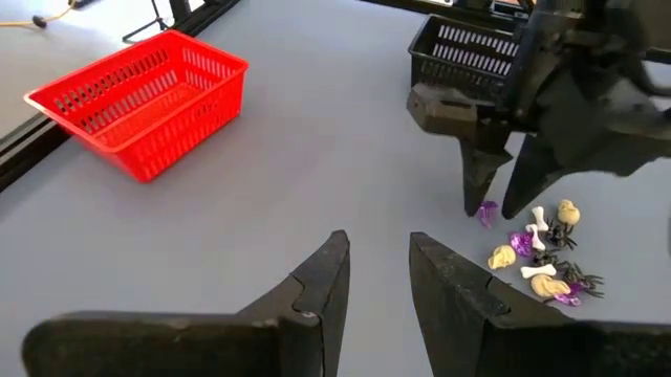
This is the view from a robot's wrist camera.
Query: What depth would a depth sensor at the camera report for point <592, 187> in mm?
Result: 334
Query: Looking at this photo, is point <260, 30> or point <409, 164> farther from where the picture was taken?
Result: point <260, 30>
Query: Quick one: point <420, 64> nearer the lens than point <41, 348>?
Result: No
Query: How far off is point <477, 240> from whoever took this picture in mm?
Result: 286
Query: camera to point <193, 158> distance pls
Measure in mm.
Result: 319
